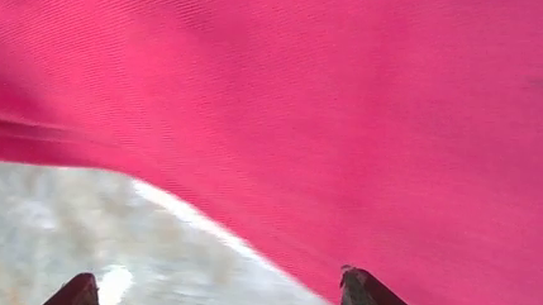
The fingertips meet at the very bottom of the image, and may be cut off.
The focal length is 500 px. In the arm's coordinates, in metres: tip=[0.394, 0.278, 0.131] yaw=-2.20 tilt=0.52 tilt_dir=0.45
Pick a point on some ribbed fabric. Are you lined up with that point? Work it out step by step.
Ribbed fabric: pixel (323, 23)
Spot straight below the gripper: (337, 161)
Gap right in the image: about -0.007 m
Gap up in the image: about 0.048 m
Image right, in the arm's axes = (cos(yaw), sin(yaw)) = (cos(-2.20), sin(-2.20)) = (-0.589, -0.808)
Image up, in the arm's axes = (-sin(yaw), cos(yaw)) = (0.808, -0.589)
Move = gap right * image right + gap up * image up = -0.007 * (-0.589, -0.808) + 0.048 * (0.808, -0.589) = (0.043, -0.023) m
New position = tip + move = (0.394, 0.278) + (0.043, -0.023) = (0.437, 0.255) m
Length of the move = sqrt(0.043^2 + (-0.023)^2) = 0.049 m
Lined up (within 0.02 m)? 0.049 >= 0.02, so no
